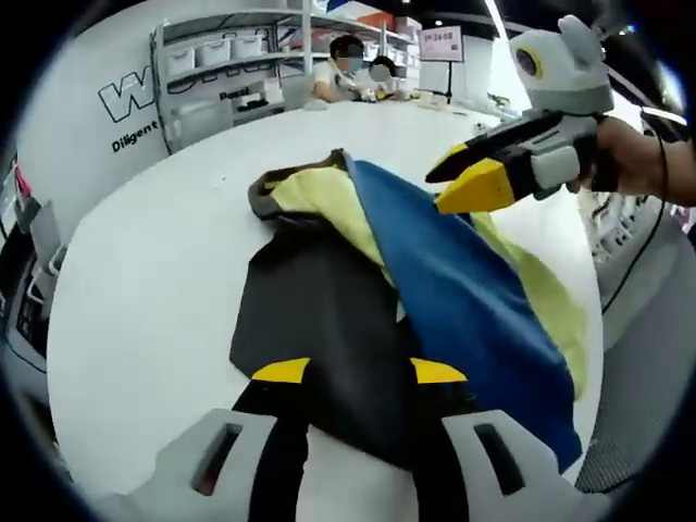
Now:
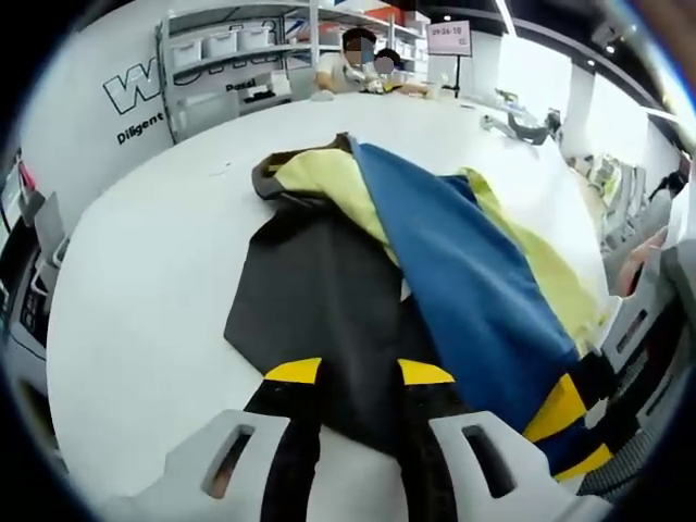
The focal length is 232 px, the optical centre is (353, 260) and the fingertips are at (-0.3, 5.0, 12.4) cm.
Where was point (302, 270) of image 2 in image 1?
[301, 294]
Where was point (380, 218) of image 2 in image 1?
[376, 240]
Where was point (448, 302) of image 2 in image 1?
[441, 321]
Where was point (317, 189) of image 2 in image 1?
[313, 210]
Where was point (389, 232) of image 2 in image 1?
[385, 254]
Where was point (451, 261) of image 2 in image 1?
[445, 280]
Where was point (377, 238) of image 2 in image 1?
[375, 261]
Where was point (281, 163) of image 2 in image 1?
[277, 181]
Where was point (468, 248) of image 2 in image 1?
[461, 267]
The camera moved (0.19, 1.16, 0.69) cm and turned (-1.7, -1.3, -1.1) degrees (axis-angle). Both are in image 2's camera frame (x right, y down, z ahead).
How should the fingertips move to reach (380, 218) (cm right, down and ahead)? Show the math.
Same point in image 1: (376, 240)
Lens distortion: too large to triangulate
Depth ≈ 18.1 cm
Right of the camera = (x − centre x) × depth ÷ focal length = (380 − 353) × 18.1 ÷ 232 = 2.1 cm
Down from the camera = (y − centre y) × depth ÷ focal length = (218 − 260) × 18.1 ÷ 232 = -3.3 cm
From the fingertips = (right, down, depth) − fingertips = (2.1, -3.3, 18.1) − (-0.3, 5.0, 12.4) = (2.4, -8.3, 5.7) cm
Would the fingertips close on that exact spot? no
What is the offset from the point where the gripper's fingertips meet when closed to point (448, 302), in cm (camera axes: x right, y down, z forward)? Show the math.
Same point in image 1: (441, 321)
Lens distortion: too large to triangulate
Depth ≈ 13.3 cm
Right of the camera ≈ 5.9 cm
Down from the camera ≈ 2.6 cm
From the fingertips = (right, down, depth) − fingertips = (5.9, 2.6, 13.3) − (-0.3, 5.0, 12.4) = (6.2, -2.4, 0.9) cm
Would the fingertips close on that exact spot? no
